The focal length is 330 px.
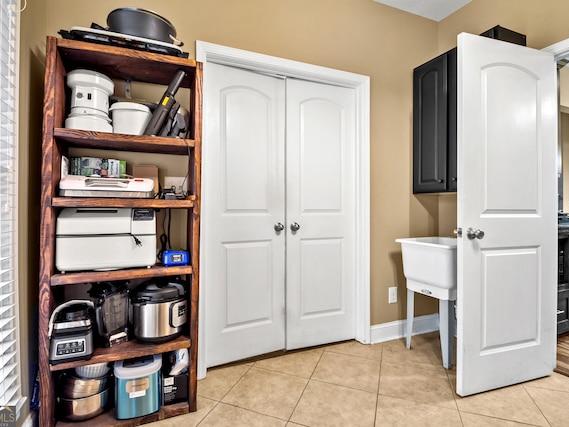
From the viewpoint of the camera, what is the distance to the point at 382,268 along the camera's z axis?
267cm

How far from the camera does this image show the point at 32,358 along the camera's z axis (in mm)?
1508

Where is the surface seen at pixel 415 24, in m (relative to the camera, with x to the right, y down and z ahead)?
(1.08, -1.56, 2.79)

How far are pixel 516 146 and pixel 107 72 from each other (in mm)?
2349

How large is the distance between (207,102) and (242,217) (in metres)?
0.78

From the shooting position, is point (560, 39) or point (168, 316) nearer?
point (168, 316)

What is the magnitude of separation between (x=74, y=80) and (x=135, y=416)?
5.22 feet

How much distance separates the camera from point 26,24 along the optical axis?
4.64 ft

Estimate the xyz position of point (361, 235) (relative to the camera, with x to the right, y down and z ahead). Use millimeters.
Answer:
(588, 169, 2581)

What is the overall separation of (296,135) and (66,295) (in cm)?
172

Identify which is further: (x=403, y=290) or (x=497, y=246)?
(x=403, y=290)

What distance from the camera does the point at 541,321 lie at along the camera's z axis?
210 cm

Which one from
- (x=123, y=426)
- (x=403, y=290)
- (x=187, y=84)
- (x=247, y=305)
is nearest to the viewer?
(x=123, y=426)

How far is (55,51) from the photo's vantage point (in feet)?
4.58

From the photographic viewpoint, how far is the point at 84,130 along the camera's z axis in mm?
1458

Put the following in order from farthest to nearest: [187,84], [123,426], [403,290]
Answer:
[403,290] → [187,84] → [123,426]

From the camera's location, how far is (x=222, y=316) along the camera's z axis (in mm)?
2173

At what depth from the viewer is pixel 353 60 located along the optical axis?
8.31 ft

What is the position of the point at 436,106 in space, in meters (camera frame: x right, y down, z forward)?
(1.11, -0.78, 2.47)

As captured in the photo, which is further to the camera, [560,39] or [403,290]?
[403,290]

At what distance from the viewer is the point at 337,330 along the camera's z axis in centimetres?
259

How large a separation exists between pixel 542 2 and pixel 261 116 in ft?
6.44

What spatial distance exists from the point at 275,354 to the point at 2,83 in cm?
214
